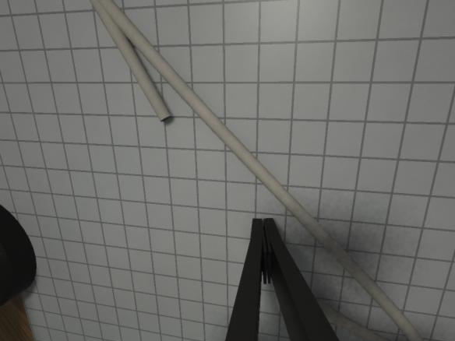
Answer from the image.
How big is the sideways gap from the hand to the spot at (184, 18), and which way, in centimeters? 3.9 cm left
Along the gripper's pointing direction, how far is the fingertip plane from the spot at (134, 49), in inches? 1.1 in
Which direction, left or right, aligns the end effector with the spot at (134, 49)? left
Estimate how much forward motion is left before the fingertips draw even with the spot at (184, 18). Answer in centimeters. 2.3 cm
